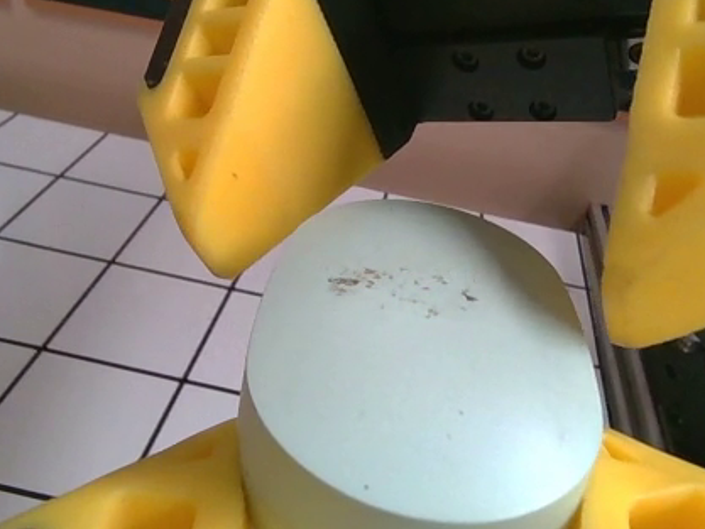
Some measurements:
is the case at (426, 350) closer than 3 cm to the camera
no

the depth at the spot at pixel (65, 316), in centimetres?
49.5 cm

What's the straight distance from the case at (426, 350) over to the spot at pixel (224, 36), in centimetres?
8.1 cm

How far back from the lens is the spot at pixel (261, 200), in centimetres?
12.2 cm

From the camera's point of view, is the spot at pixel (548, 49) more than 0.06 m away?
yes

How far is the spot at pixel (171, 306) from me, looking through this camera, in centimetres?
51.7 cm

